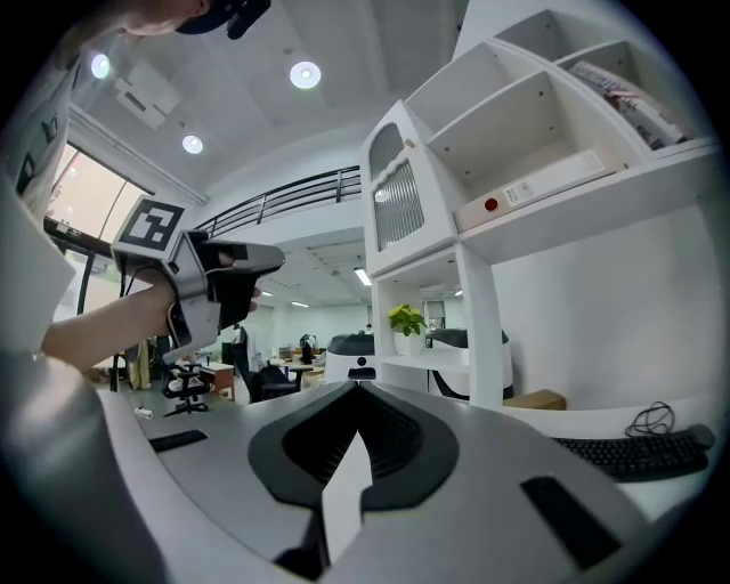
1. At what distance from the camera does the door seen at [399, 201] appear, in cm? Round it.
44 centimeters
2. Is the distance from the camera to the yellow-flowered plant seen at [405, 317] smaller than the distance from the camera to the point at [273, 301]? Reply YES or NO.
YES
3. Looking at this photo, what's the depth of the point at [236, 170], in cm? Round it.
314 centimeters
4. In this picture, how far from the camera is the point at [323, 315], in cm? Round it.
582 centimeters
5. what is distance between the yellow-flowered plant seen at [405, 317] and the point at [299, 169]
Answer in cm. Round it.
367 centimeters
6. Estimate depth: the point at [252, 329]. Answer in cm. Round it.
133 centimeters
